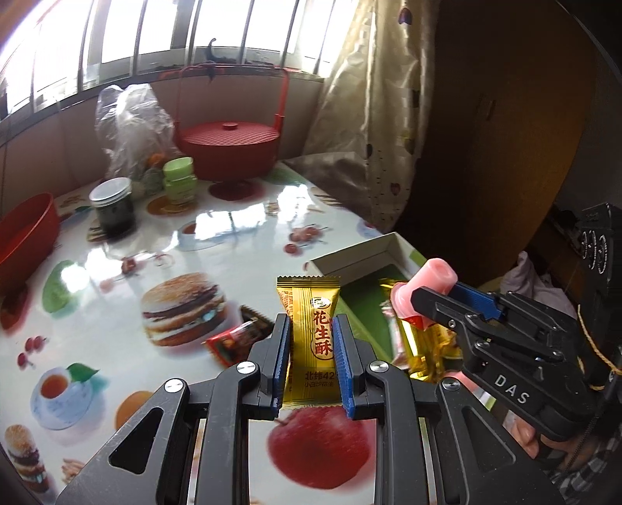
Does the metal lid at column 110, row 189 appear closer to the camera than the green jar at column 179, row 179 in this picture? yes
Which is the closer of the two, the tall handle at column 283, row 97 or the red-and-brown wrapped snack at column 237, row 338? red-and-brown wrapped snack
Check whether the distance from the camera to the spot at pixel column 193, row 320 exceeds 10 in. no
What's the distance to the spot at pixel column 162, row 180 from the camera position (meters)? 0.351
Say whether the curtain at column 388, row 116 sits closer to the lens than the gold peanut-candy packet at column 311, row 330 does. no
